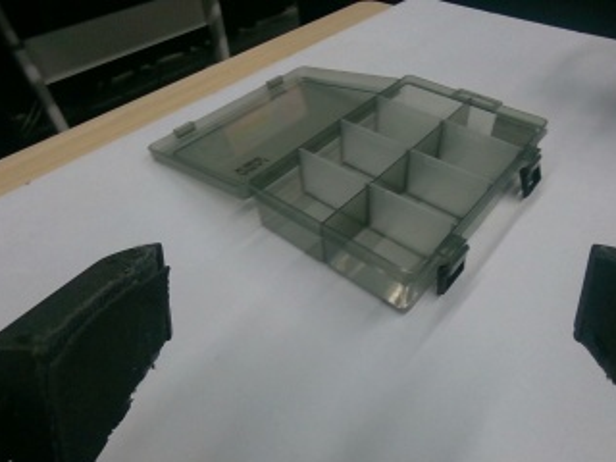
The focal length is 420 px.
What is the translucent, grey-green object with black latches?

It is a plastic organizer box with divided compartments.

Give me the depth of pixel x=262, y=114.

41.2 centimetres

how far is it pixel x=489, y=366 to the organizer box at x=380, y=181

13.3 centimetres

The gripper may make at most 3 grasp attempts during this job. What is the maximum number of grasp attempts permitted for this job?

The gripper is permitted at most 3 grasp attempts.

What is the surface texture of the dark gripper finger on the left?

Rough, with ragged edges

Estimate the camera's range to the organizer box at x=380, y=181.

28.1 centimetres

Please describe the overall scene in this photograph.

An open, translucent plastic organizer box with empty compartments rests on a white surface. Two dark gripper fingers are visible at the left and right edges of the view. A light wooden edge and a dark background appear beyond the white surface.

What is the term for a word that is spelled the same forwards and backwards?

Such a word is called a palindrome.

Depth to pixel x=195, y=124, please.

40.1 centimetres

